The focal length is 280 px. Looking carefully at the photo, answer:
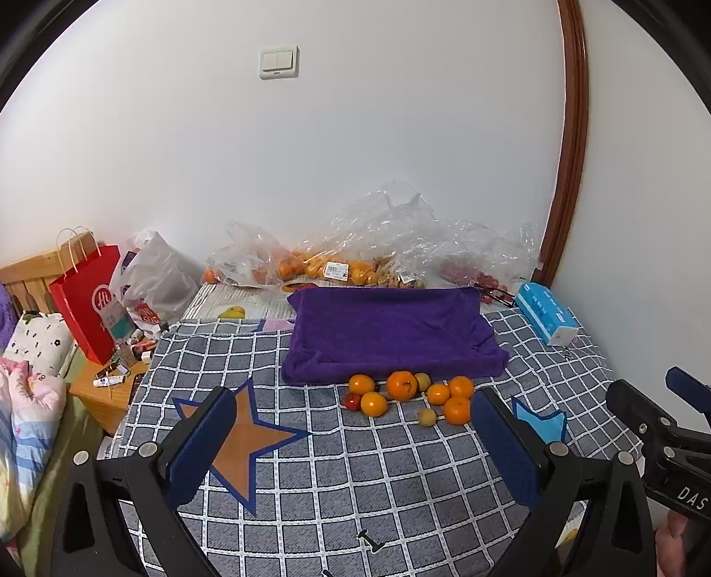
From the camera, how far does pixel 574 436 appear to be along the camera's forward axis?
28.4 cm

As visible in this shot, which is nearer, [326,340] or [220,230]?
[326,340]

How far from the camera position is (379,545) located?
0.626 ft

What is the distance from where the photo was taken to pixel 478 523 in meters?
0.20

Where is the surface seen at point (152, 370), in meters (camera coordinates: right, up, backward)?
(-0.332, -0.126, -0.354)

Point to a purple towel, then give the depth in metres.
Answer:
[391, 332], 0.492 metres

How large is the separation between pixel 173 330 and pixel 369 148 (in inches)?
22.26

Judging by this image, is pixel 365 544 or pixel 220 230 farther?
pixel 220 230

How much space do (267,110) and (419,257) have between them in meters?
0.49

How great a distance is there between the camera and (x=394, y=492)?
24.7 centimetres

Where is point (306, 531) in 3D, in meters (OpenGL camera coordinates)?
(-0.051, -0.246, -0.202)

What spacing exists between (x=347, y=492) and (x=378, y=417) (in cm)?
11.6

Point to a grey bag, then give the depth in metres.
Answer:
(154, 280), 0.544 metres

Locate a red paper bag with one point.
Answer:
(88, 303)

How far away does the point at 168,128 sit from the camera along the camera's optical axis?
0.50m

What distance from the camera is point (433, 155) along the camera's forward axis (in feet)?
1.99

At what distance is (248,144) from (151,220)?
1.149 ft

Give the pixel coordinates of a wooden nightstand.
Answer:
[106,394]

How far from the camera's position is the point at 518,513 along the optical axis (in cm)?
20.9

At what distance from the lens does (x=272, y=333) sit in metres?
0.47
